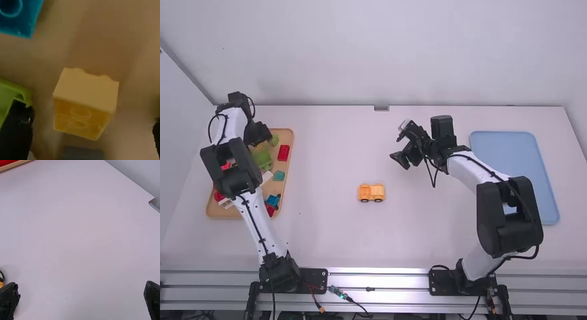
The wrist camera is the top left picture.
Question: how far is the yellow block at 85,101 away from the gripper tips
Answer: 18 millimeters

